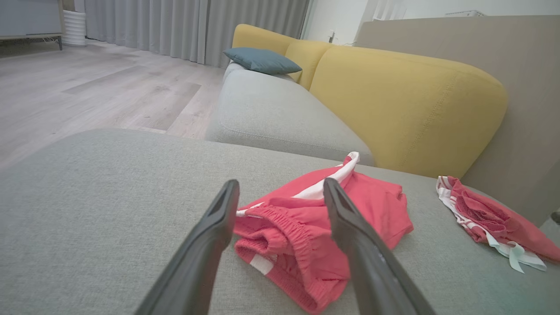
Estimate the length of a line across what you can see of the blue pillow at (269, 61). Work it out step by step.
Real size ≈ 64.9 cm
Edge pixels: (224, 51), (301, 69)
Size in the image = sqrt((301 - 224)^2 + (69 - 51)^2) = 79 px
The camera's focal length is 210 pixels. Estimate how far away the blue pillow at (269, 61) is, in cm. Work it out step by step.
Depth = focal length * real size / size in the image = 210 * 64.9 / 79 = 172.5 cm
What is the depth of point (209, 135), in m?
0.652
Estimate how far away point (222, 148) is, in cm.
42.6
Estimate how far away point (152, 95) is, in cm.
160.1
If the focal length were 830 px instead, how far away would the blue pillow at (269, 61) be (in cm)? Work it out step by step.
Depth = focal length * real size / size in the image = 830 * 64.9 / 79 = 681.9 cm
